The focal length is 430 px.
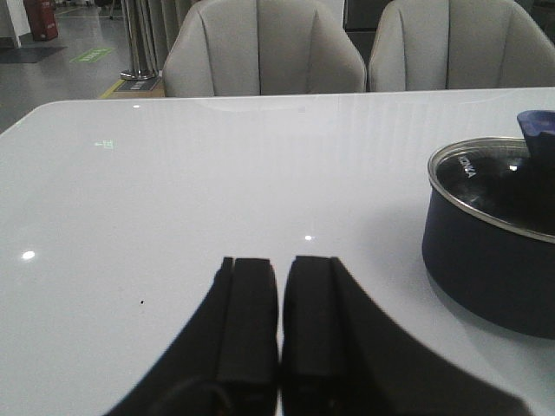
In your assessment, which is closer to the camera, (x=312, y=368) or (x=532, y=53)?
(x=312, y=368)

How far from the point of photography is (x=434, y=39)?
1065mm

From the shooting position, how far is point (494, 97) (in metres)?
0.804

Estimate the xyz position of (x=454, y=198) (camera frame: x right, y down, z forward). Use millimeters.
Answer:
(127, 6, 309)

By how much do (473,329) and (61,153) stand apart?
21.55 inches

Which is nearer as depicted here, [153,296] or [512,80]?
[153,296]

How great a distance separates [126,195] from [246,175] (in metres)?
0.146

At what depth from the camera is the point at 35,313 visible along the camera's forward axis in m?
0.341

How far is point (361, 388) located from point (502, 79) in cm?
115.6

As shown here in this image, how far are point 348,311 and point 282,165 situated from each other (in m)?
0.484

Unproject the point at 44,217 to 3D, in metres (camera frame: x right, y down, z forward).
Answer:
(-0.249, 0.029, 0.460)

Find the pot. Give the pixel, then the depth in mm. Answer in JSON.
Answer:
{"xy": [490, 242], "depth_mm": 296}

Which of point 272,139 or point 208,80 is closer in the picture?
point 272,139

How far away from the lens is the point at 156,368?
72 mm

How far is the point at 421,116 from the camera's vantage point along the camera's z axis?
0.724 meters

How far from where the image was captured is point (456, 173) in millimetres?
394

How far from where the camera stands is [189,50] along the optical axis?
3.145ft

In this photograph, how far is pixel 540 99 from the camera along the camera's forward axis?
0.796m
